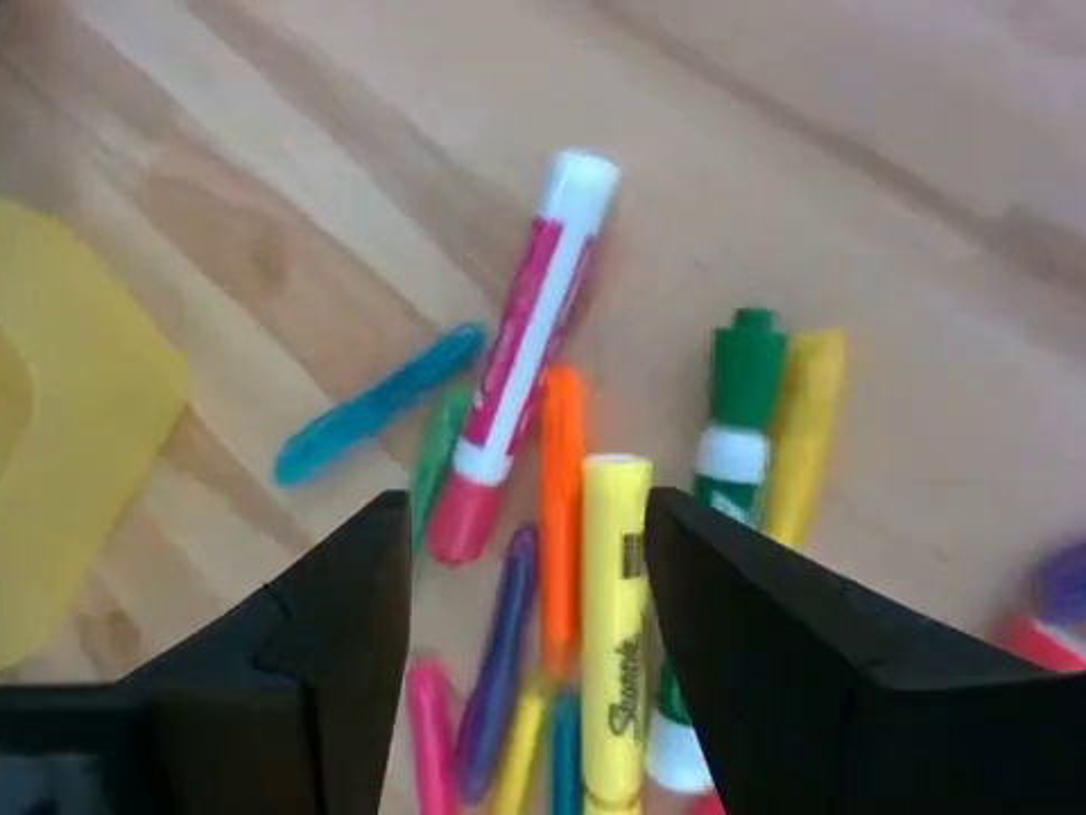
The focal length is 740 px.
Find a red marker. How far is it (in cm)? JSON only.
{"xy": [580, 177], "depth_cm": 19.3}
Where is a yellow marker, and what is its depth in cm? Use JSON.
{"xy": [616, 474], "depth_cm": 19.6}
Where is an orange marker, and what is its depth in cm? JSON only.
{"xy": [559, 521], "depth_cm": 20.8}
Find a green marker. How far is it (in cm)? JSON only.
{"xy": [731, 462], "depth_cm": 18.3}
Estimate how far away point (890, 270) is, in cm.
17.4
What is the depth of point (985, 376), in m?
0.167
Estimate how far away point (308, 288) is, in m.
0.246
